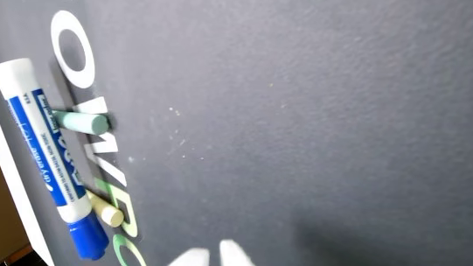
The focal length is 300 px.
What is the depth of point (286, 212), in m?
0.095
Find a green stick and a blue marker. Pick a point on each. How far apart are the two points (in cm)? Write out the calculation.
Green stick: pixel (86, 122), depth ≈ 14.8 cm
Blue marker: pixel (47, 152), depth ≈ 16.1 cm
Offset in the image plane ≈ 3.0 cm
Depth offset = 16.1 − 14.8 = 1.3 cm
Straight-line distance = √(offset in the image plane² + depth offset²) = √(3.0² + 1.3²) = 3.3 cm
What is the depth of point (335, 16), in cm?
6.6
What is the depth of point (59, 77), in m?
0.173
